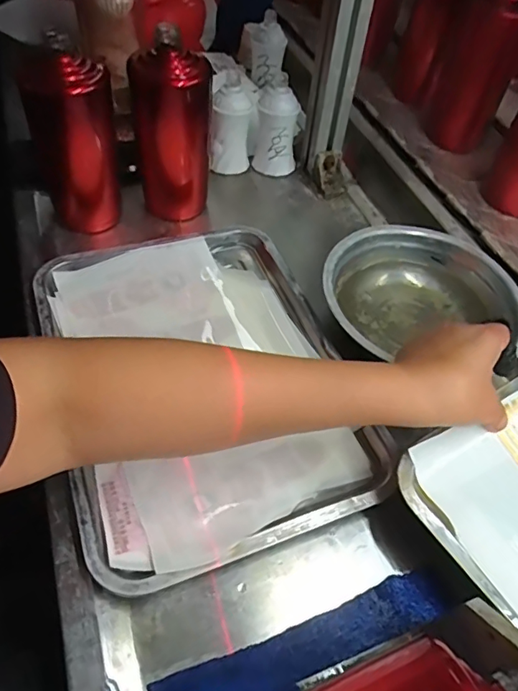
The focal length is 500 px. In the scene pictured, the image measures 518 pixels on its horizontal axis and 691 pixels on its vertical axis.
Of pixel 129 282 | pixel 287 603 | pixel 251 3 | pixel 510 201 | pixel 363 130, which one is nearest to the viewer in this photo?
pixel 287 603

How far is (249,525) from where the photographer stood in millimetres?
374

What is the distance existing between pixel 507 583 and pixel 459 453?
9.1 cm

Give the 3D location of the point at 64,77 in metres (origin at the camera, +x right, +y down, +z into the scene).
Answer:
(-0.176, -0.243, 0.452)

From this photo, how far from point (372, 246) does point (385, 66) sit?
501 mm

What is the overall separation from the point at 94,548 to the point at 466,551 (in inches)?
9.99

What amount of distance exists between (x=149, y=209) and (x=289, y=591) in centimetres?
47.2

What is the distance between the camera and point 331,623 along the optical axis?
35.1cm

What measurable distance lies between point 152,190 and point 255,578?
1.492 feet

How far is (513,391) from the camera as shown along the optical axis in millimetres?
422

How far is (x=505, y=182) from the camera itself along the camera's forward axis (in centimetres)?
61.2

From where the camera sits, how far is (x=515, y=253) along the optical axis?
58.5 centimetres

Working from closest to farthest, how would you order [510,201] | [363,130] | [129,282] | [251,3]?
[129,282]
[510,201]
[363,130]
[251,3]

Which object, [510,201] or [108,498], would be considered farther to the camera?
[510,201]

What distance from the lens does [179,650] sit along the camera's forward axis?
13.06 inches

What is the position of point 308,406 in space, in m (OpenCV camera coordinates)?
(0.030, 0.037, 0.305)

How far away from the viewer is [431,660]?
0.24m

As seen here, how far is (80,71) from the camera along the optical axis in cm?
47.3

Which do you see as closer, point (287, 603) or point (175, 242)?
point (287, 603)

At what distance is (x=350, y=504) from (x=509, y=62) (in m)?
0.63

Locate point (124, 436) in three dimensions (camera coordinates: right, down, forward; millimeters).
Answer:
(-75, 51, 277)

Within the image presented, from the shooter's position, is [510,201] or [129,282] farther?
[510,201]

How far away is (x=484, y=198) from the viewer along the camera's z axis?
2.146 ft
